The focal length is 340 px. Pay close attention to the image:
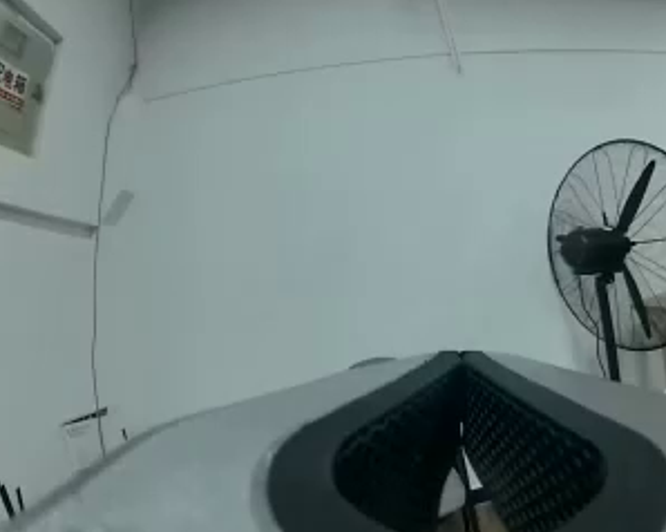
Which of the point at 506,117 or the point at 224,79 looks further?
the point at 224,79

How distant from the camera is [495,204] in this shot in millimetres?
1407

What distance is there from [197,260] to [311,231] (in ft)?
1.802

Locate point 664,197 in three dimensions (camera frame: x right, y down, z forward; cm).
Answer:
(109.0, -18.0, 75.2)

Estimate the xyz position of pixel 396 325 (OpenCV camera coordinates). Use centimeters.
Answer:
(26.2, 25.9, 146.1)

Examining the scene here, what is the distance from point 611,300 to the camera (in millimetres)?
972

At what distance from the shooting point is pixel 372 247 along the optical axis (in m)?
1.495

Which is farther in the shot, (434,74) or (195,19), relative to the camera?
(195,19)

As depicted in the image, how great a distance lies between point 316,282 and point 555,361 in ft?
3.719

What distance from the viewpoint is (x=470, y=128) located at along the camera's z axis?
56.78 inches

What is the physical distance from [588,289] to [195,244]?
175.7cm

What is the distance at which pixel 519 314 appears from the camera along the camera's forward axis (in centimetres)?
136.4

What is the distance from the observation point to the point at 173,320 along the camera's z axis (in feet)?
5.349

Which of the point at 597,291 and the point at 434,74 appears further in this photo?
the point at 434,74

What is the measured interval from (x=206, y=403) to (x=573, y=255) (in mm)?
1627

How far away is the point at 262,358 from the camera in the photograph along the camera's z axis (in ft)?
5.089

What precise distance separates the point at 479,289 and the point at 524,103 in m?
1.003

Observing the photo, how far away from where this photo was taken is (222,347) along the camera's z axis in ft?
5.193

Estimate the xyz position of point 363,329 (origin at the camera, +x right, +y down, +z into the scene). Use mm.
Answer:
(121, 273, 1483)

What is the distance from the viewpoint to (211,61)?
170.0 cm

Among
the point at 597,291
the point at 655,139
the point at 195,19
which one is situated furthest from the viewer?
the point at 195,19

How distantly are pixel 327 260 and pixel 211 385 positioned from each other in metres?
0.768

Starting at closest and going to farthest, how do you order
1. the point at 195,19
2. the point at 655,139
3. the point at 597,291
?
the point at 597,291 → the point at 655,139 → the point at 195,19
